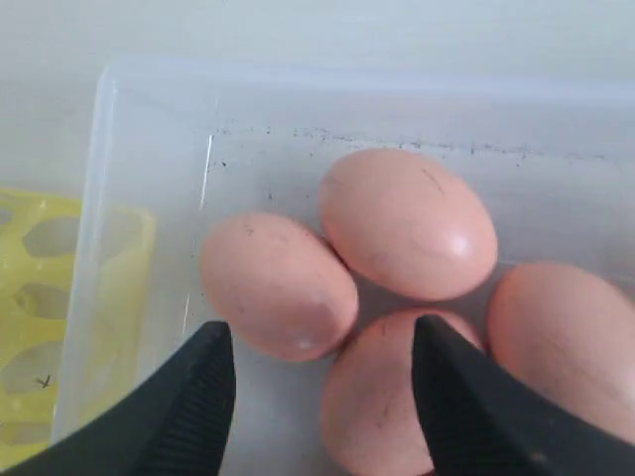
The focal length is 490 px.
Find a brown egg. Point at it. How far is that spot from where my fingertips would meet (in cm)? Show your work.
Where the fingertips would meet: at (322, 355), depth ≈ 12.0 cm
Brown egg: at (274, 280), depth ≈ 14.8 cm
Ahead = object depth − fingertip depth = 14.8 − 12.0 = 2.8 cm
Right of the fingertips ≈ -1.4 cm
Down from the fingertips ≈ -1.5 cm
Total distance = √(ahead² + right² + down²) = √(2.8² + (-1.4)² + (-1.5)²) = 3.5 cm
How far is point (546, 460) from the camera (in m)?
0.06
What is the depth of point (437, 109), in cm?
18.5
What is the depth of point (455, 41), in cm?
18.7
